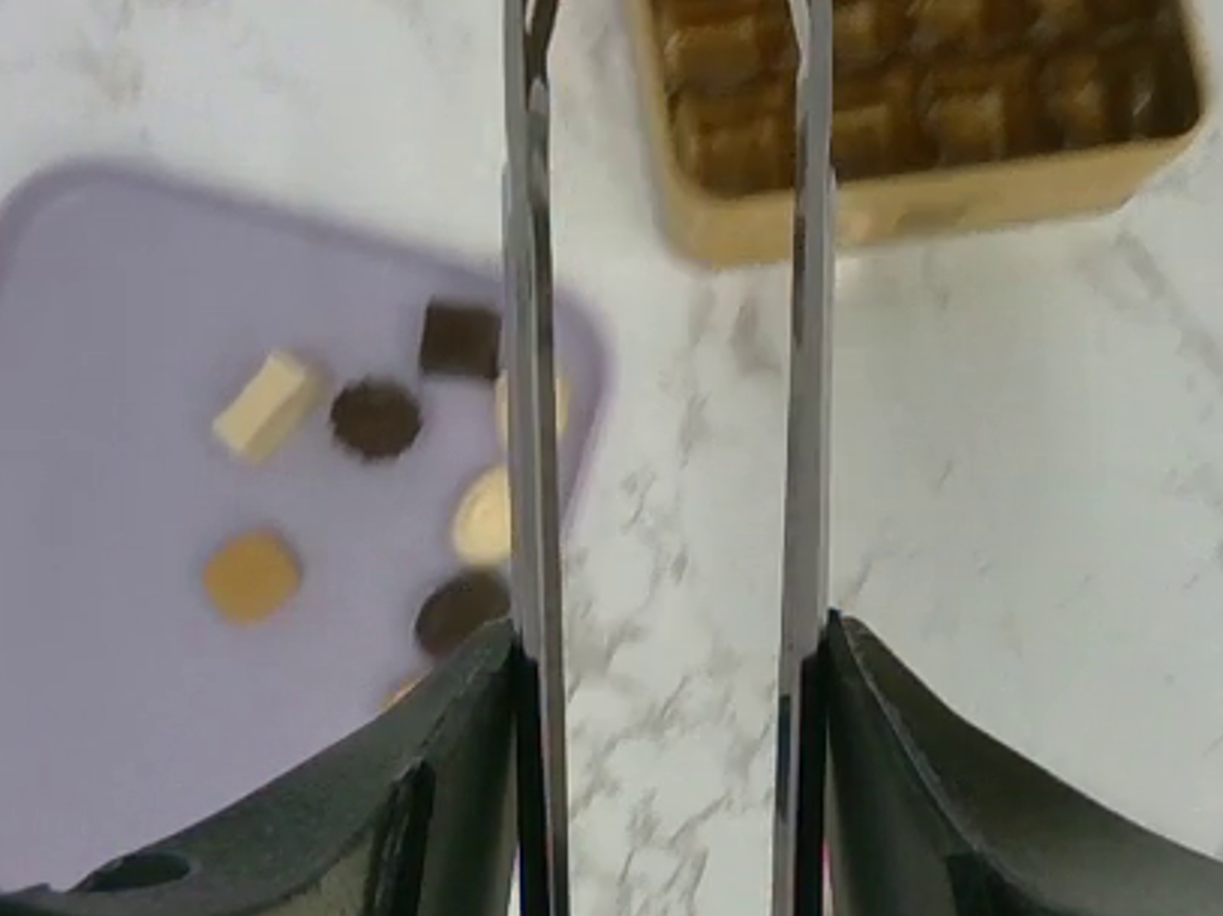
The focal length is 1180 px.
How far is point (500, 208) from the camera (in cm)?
42.3
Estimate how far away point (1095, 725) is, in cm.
41.2
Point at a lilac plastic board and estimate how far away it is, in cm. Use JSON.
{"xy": [34, 707], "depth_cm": 39.2}
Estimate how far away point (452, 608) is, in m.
0.39
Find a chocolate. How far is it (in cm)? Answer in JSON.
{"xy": [374, 415], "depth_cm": 39.0}
